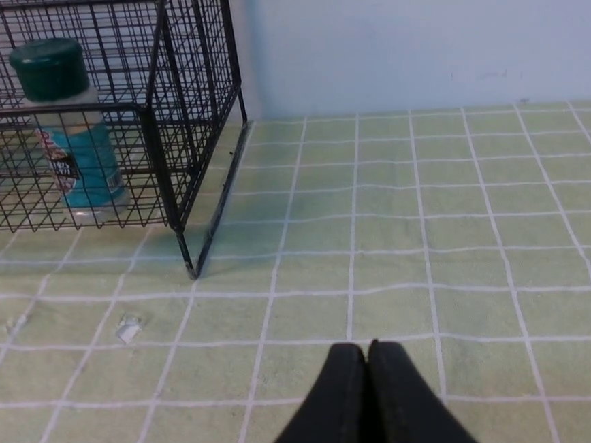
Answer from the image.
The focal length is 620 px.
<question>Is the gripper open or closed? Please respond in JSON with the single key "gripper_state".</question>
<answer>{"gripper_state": "closed"}</answer>
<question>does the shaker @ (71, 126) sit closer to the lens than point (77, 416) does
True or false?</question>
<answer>False.</answer>
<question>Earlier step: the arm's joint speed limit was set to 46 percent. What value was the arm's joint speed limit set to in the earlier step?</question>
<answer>46 percent</answer>
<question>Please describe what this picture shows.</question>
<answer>The picture shows a pale tiled surface with a black wire-mesh rack at the left holding a container with a dark green lid, while dark gripper fingers are visible at the bottom edge.</answer>
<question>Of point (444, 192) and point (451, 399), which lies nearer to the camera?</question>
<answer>Point (451, 399).</answer>
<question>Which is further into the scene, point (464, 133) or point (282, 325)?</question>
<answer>Point (464, 133).</answer>
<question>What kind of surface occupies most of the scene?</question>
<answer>The scene is mostly a pale, tiled surface with light grout lines.</answer>
